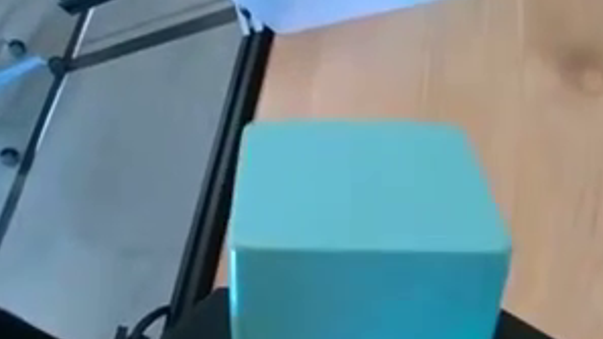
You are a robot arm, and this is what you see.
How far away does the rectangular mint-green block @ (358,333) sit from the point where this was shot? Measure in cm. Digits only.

7.2

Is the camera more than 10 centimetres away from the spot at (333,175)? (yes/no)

No.

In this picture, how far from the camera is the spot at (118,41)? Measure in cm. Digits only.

230.3

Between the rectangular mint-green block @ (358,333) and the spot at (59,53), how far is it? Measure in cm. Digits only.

255.9

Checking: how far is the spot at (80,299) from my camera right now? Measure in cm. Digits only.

171.8

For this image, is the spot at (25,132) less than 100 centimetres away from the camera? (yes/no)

No.

